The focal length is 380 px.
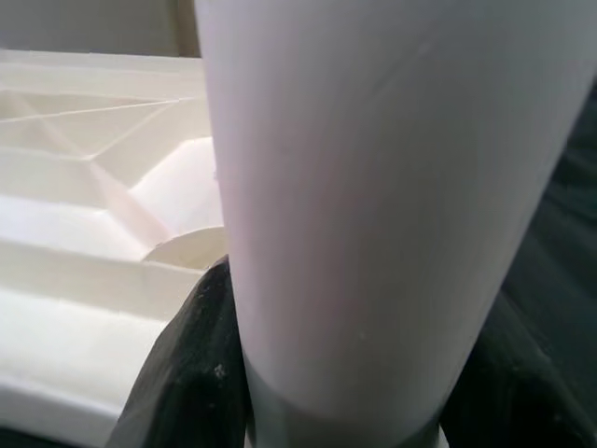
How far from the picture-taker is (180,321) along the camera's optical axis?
63 mm

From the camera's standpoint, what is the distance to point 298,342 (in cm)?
5.3

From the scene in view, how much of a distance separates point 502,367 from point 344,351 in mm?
24

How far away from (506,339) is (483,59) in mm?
41

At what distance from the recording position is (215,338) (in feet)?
0.194

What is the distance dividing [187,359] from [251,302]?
0.043ft

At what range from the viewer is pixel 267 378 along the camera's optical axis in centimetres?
5.9

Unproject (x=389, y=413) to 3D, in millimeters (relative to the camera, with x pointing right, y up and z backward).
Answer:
(13, -29, -56)

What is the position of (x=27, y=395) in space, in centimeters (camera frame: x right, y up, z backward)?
(-7.9, -5.1, -11.0)

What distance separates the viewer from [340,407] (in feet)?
0.183

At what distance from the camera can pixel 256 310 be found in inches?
2.16

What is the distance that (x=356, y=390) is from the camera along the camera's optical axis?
5.4 cm

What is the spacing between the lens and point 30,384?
112 mm

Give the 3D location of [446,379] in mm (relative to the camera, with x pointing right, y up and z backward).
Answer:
(22, -24, -57)

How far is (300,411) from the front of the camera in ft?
0.191

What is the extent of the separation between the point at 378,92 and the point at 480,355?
42 millimetres

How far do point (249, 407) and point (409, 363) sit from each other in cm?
2.9
